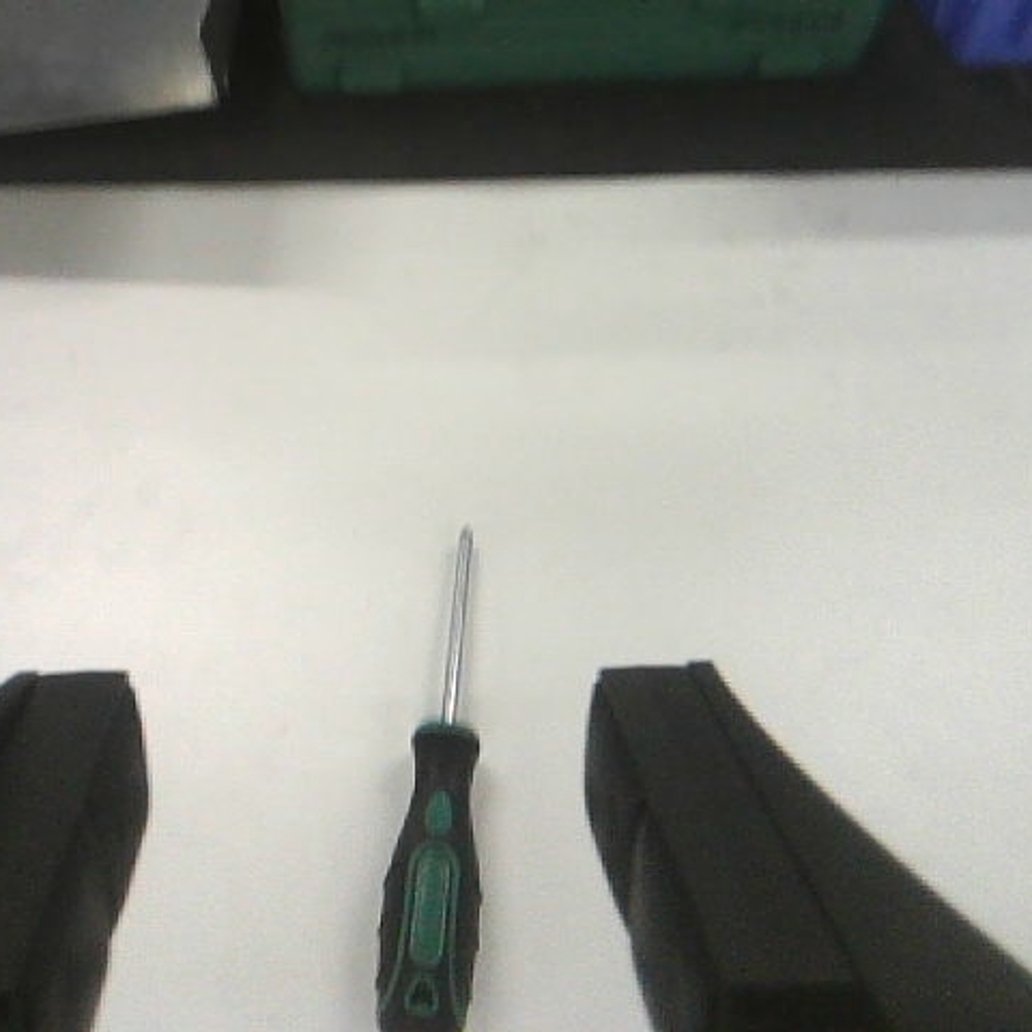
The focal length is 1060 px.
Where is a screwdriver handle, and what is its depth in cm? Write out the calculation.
Position in the image: (433, 897)
Opposite edges: (388, 875), (478, 880)
Size in pixels = sqrt((478 - 388)^2 + (880 - 875)^2) = 90 px
True size ≈ 2.8 cm
Distance from the camera = focal length * true size / size in pixels = 1060 * 2.8 / 90 = 33.0 cm
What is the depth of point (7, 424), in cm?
51.9
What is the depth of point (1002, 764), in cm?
39.4
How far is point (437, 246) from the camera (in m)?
0.603
